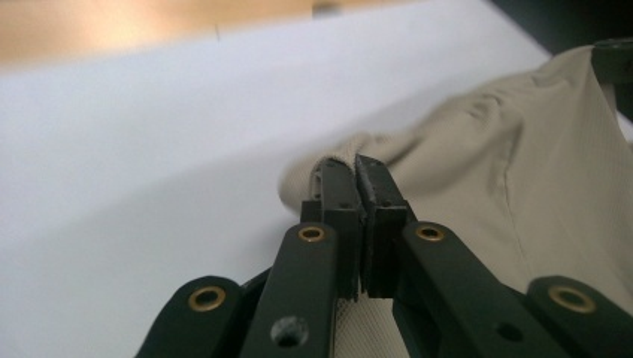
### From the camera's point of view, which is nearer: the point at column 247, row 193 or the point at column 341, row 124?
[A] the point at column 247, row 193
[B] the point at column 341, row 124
[A] the point at column 247, row 193

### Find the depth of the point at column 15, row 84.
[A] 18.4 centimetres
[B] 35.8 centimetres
[A] 18.4 centimetres

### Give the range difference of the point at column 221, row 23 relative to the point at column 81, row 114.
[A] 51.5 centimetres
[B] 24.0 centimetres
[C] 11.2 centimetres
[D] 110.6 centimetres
[C] 11.2 centimetres

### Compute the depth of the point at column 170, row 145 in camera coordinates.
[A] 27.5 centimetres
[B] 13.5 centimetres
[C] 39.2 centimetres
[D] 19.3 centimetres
[D] 19.3 centimetres

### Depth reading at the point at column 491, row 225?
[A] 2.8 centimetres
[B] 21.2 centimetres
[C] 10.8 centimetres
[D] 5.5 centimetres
[B] 21.2 centimetres

